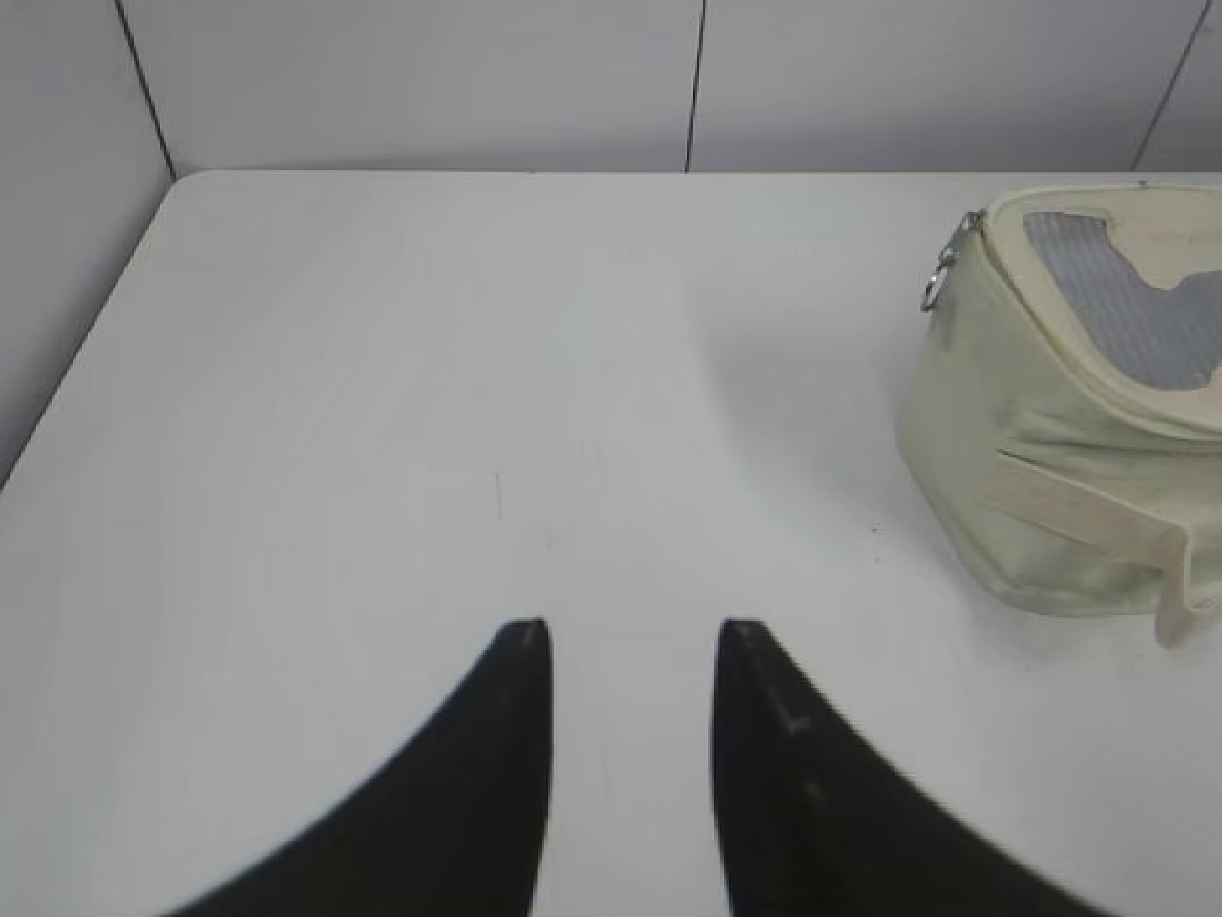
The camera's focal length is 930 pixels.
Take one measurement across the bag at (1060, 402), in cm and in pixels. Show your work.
Physical span ~ 17.0 cm
Edge pixels: (1060, 188), (1060, 616)
Span in the image = 616 - 188 = 428 px
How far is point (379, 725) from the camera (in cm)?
34.1
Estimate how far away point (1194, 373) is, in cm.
30.2
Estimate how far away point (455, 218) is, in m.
0.58
